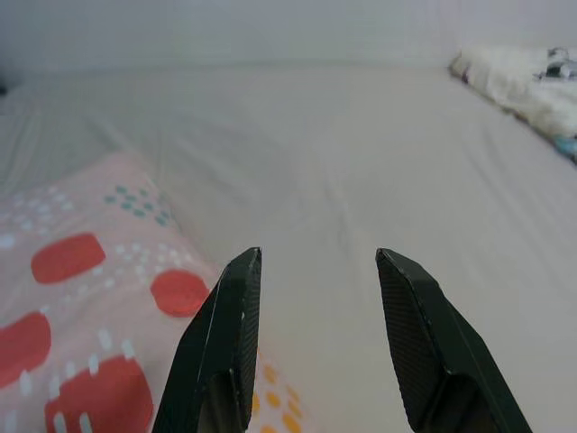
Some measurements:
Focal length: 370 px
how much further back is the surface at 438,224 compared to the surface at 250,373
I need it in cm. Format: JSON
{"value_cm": 48.2}
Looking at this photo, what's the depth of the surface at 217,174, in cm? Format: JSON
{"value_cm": 64.3}
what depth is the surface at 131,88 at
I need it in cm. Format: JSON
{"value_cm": 84.4}
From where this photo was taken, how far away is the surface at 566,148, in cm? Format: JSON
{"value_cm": 73.5}
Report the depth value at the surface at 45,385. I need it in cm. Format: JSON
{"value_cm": 27.1}
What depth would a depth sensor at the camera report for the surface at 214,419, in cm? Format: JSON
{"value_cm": 6.8}
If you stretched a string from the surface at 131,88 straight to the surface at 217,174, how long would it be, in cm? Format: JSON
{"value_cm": 38.6}
